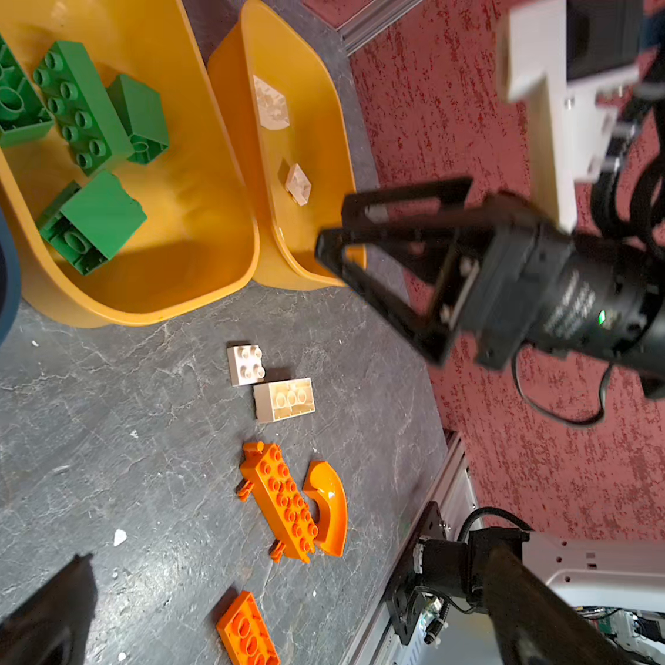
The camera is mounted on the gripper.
- how much distance between gripper fingers and the small green brick at column 136, row 98
(in centimetres)
- It's 29.3 cm.
